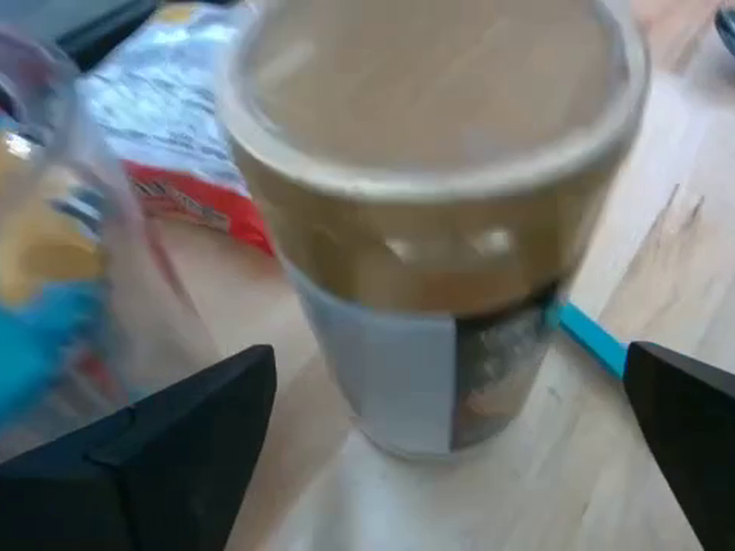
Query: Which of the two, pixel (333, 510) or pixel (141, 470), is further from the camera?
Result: pixel (333, 510)
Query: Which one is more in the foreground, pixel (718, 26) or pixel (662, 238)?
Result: pixel (662, 238)
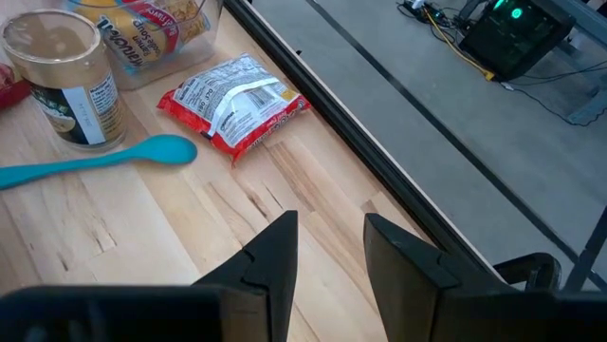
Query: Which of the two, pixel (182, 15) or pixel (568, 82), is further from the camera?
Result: pixel (568, 82)
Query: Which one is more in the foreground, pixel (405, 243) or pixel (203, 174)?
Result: pixel (405, 243)
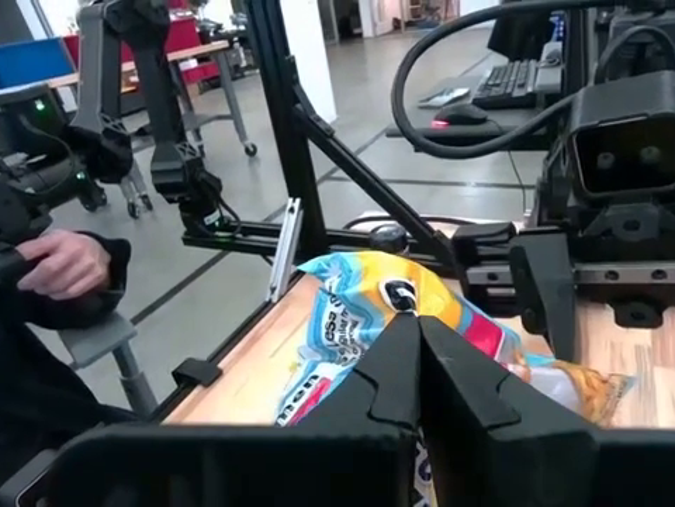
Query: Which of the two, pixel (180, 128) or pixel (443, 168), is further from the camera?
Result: pixel (443, 168)
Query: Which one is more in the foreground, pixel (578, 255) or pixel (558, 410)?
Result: pixel (558, 410)
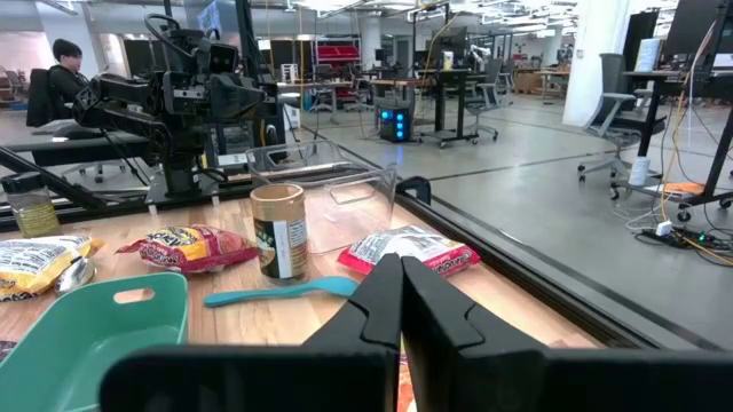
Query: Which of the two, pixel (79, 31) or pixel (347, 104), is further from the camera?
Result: pixel (347, 104)
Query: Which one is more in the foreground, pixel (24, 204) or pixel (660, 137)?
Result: pixel (24, 204)
